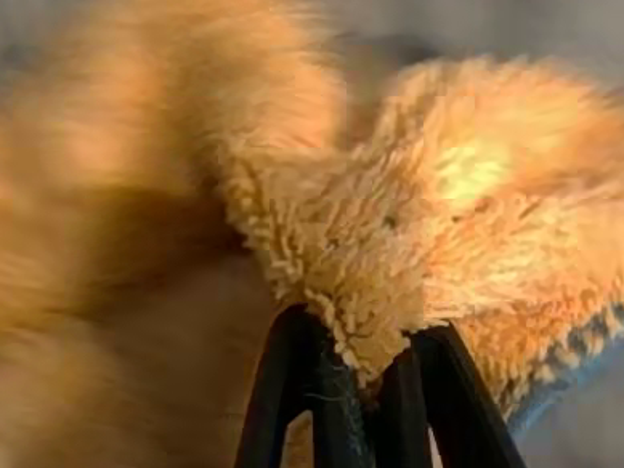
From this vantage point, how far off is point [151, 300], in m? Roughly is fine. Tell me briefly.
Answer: The depth is 0.17 m.
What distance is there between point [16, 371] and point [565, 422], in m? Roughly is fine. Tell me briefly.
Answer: Looks like 0.12 m.
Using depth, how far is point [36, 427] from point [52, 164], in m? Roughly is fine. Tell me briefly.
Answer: It's about 0.04 m.
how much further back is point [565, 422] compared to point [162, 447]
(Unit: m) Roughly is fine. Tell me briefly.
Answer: Point [565, 422] sits 0.05 m further back.
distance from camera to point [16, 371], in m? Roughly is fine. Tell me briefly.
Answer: Estimated at 0.17 m.
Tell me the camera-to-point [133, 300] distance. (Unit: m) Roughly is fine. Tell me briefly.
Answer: 0.17 m from the camera.
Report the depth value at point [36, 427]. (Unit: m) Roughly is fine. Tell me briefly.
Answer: The camera is 0.17 m from point [36, 427].
